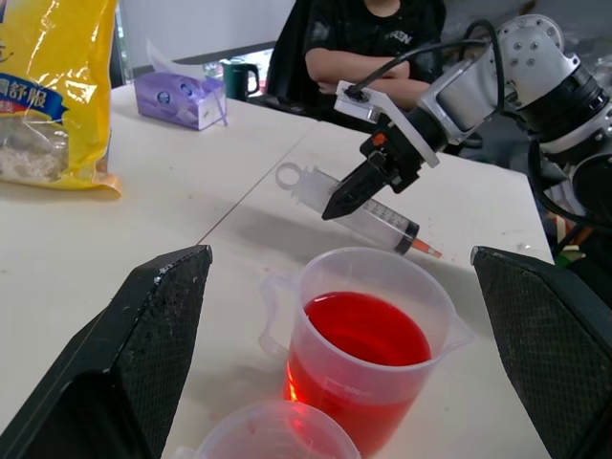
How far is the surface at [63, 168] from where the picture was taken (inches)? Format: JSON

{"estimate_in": 15.9}

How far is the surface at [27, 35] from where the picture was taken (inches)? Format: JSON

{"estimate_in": 14.6}

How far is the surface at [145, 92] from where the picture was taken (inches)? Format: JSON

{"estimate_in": 24.1}

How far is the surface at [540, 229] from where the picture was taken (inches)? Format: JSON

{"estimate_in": 20.0}

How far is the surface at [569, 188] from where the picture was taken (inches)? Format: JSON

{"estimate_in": 13.0}

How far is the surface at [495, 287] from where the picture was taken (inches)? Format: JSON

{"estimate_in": 3.6}

